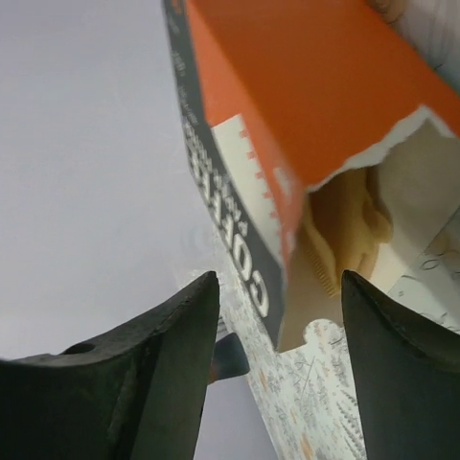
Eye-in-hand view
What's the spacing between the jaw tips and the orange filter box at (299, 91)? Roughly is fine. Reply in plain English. 8 cm.
